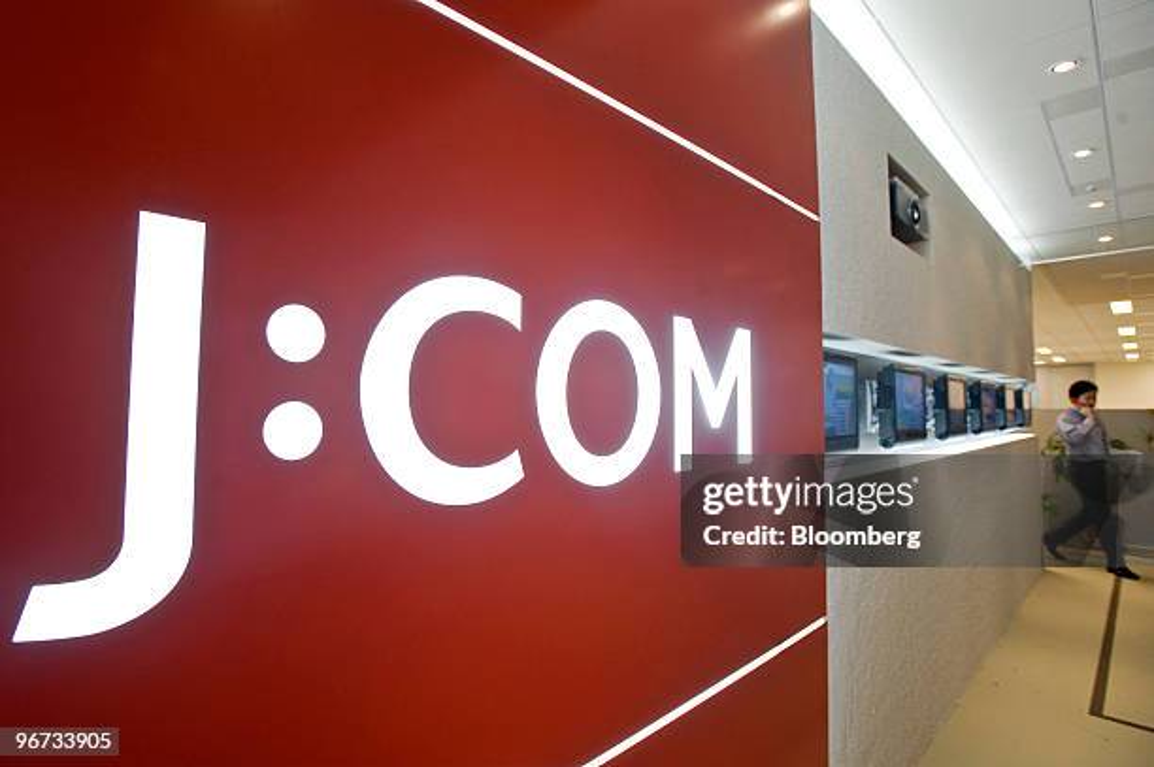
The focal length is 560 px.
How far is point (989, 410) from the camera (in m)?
4.334
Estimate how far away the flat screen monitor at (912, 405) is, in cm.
277.5
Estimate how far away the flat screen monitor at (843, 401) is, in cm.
202.9
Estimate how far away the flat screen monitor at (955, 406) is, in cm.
355.3
